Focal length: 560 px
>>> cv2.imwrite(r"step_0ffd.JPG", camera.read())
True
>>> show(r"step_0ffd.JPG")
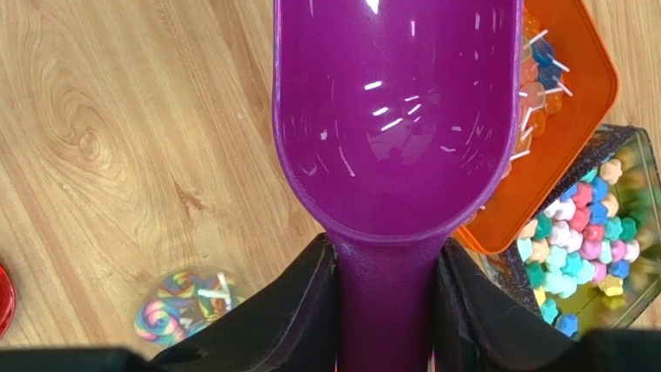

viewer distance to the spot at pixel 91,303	336 mm
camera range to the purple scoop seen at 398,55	112 mm
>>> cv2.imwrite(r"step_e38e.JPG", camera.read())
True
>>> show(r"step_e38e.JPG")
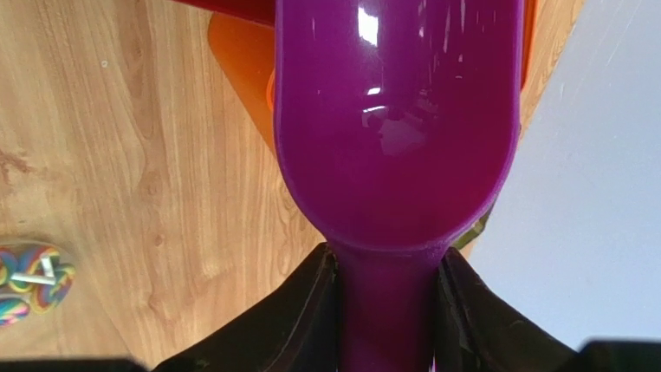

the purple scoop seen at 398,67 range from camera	108 mm
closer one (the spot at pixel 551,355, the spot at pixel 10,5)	The spot at pixel 551,355
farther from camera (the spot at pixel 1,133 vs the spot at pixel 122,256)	The spot at pixel 122,256
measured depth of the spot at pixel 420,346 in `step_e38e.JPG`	120 mm
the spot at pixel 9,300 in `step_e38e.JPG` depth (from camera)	280 mm
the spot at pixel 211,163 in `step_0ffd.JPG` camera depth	352 mm
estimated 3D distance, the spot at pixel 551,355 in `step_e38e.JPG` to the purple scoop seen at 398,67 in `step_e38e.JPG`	61 mm
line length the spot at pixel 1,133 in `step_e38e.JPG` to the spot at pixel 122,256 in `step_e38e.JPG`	117 mm
